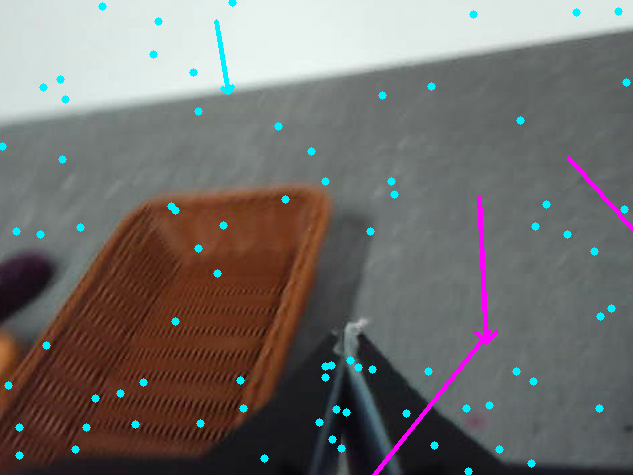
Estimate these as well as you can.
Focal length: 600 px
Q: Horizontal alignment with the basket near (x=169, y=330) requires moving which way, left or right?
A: left
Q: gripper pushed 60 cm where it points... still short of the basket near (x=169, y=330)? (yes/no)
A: No.
